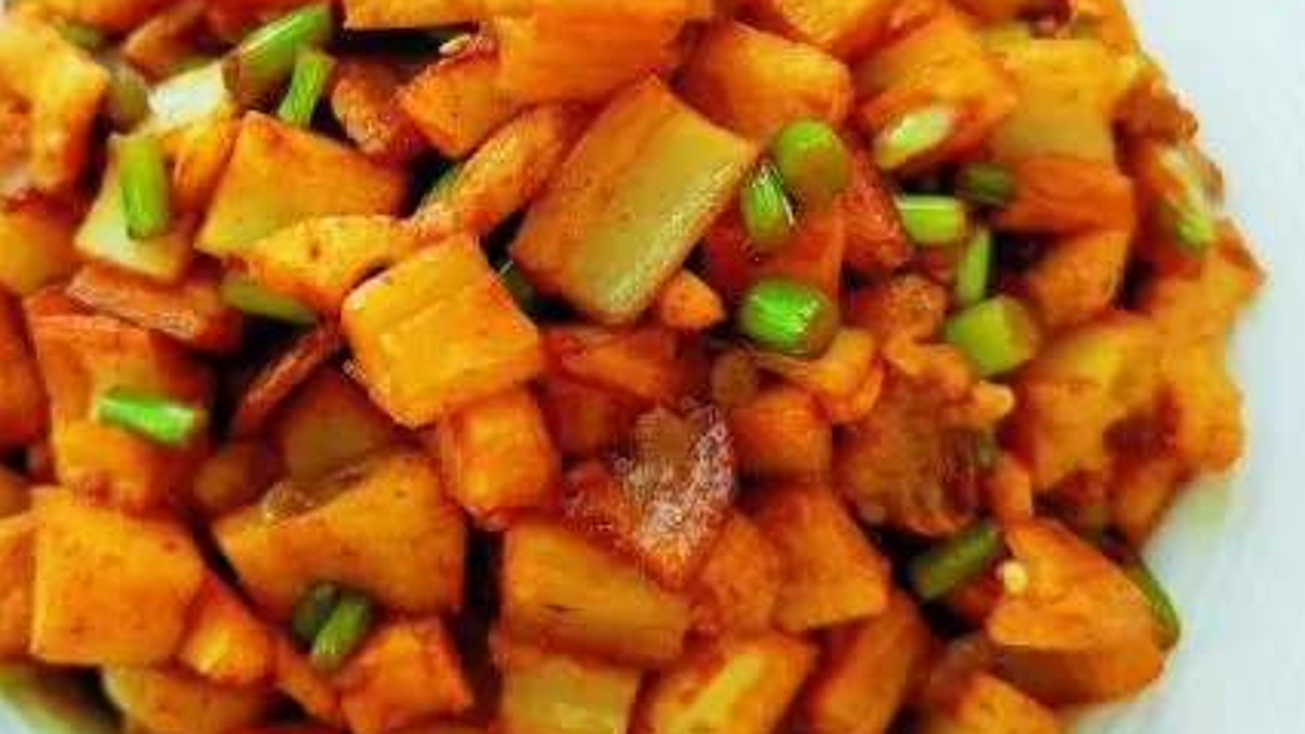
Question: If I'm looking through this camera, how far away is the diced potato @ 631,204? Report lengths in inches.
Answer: From the lens, the diced potato @ 631,204 is about 15.0 in away.

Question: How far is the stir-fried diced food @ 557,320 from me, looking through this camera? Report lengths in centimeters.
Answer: The stir-fried diced food @ 557,320 sits 38.4 cm from the camera.

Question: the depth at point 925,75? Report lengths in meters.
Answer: The range from the camera to point 925,75 is 0.399 m.

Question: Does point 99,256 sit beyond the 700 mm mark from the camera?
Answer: no

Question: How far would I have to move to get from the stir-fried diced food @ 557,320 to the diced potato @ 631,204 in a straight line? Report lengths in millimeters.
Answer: The Euclidean distance from the stir-fried diced food @ 557,320 to the diced potato @ 631,204 measures 18 mm.

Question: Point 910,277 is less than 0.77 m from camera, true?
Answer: yes

